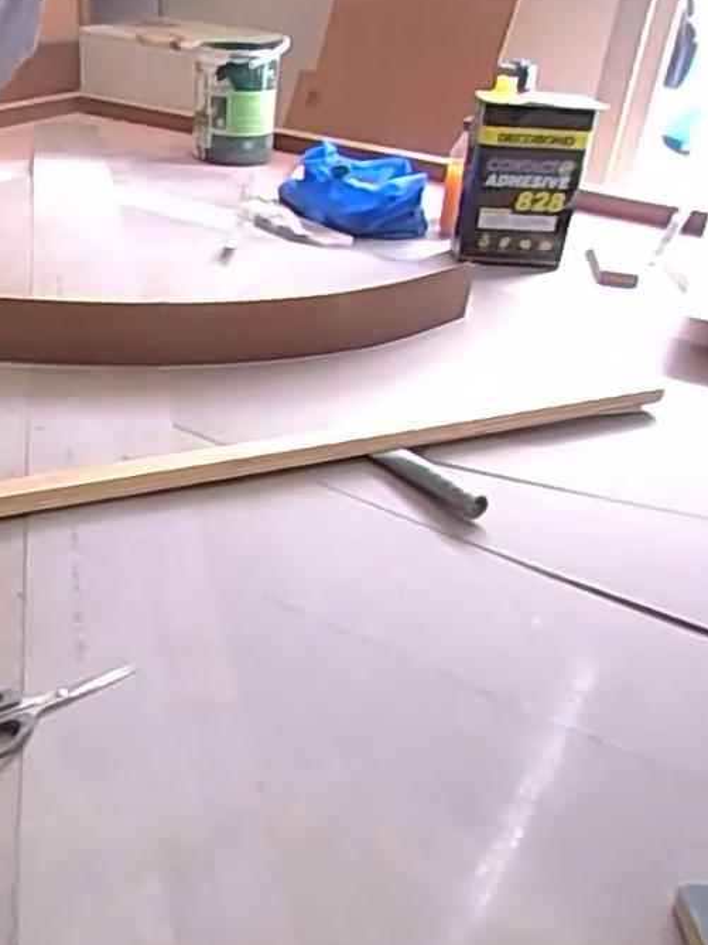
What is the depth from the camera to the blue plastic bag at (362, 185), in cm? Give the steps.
Edges: (278, 190), (428, 222)
Actual size across the view ~ 27.4 cm
Size in the image = sqrt((428 - 278)**2 + (222 - 190)**2) = 153 px
Focal length ~ 920 px
Depth = focal length * actual size / size in the image = 920 * 27.4 / 153 = 164.8 cm
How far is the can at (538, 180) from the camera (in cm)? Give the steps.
Edges: (527, 66), (471, 263)
Actual size across the view ~ 32.6 cm
Size in the image = sqrt((527 - 471)**2 + (263 - 66)**2) = 205 px
Depth = focal length * actual size / size in the image = 920 * 32.6 / 205 = 146.3 cm
